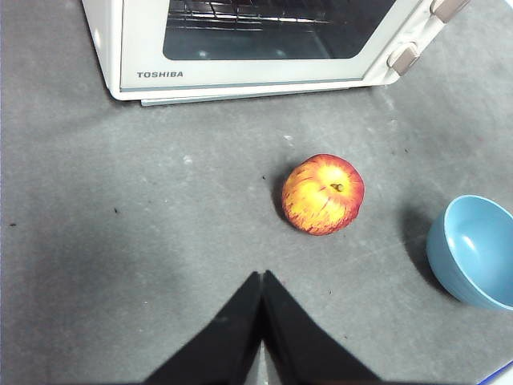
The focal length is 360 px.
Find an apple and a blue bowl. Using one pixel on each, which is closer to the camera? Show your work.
Apple: at (323, 190), depth ≈ 32.6 cm
Blue bowl: at (469, 248), depth ≈ 42.6 cm
Depths: 32.6 < 42.6
Closer to the camera: apple
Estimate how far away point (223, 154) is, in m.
0.386
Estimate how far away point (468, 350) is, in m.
0.369
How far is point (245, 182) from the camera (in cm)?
37.8
